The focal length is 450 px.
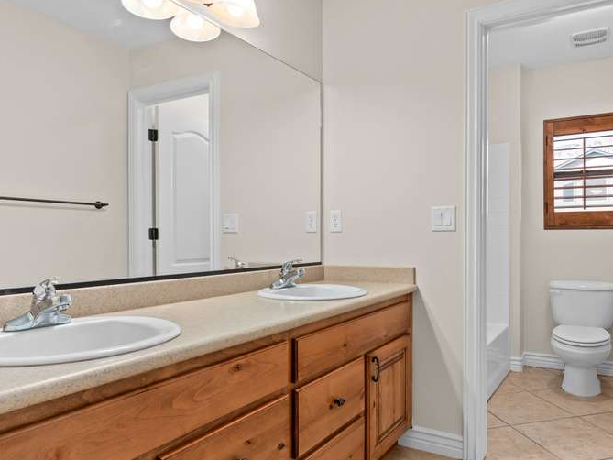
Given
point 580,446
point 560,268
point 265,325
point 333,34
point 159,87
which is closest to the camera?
point 265,325

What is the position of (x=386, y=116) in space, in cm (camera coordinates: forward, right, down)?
(221, 40, -56)

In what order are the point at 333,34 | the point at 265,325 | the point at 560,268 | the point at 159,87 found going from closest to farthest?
the point at 265,325 < the point at 159,87 < the point at 333,34 < the point at 560,268

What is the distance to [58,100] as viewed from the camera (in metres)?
1.37

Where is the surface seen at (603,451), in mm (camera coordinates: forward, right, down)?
(1948, 1395, 1040)

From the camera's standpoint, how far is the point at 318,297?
163 centimetres

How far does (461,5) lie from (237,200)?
1357 mm

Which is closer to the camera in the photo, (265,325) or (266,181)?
(265,325)

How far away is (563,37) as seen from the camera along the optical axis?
9.17 feet

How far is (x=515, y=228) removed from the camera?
329 centimetres

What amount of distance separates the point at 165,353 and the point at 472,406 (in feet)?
5.09

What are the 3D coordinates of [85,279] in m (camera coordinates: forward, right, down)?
(1.44, -0.66, 0.15)

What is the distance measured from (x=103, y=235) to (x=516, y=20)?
1.86 m

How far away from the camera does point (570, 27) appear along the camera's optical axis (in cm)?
268

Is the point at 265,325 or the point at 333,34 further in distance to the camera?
the point at 333,34

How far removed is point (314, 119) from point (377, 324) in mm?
1176

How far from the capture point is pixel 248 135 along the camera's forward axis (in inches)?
83.9

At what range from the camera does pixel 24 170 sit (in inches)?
51.3

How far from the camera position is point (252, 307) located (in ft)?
5.03

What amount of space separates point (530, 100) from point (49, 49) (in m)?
3.22

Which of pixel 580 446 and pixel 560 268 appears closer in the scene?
pixel 580 446

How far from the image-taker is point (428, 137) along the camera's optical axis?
6.81 feet

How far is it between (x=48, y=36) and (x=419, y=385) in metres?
1.96
